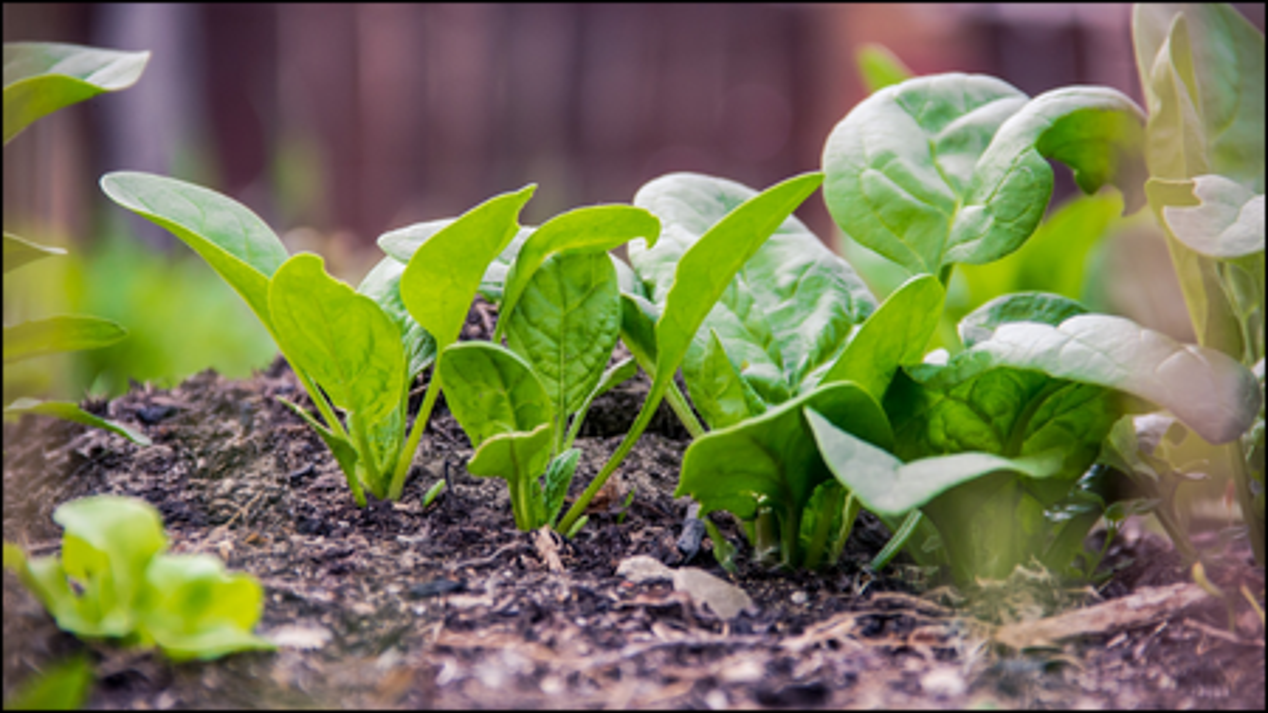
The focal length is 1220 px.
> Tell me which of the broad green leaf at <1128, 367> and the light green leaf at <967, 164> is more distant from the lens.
light green leaf
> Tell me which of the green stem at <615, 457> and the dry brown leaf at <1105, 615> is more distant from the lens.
green stem
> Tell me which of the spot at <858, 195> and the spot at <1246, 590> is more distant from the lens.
spot at <858, 195>
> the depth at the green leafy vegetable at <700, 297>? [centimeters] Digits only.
33.7
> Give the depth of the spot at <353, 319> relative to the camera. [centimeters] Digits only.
34.4
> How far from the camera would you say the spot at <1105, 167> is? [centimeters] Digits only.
36.7
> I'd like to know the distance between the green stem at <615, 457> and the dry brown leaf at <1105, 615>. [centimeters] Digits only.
14.2
